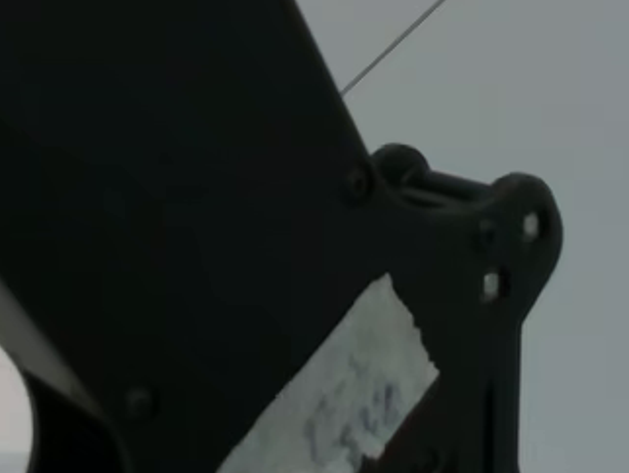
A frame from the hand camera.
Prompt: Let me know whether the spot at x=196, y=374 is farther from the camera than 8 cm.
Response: yes

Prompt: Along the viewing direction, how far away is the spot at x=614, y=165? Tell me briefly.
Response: Its depth is about 41.8 cm.

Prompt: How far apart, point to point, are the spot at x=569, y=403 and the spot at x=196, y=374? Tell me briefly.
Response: Around 29.7 cm, point to point.

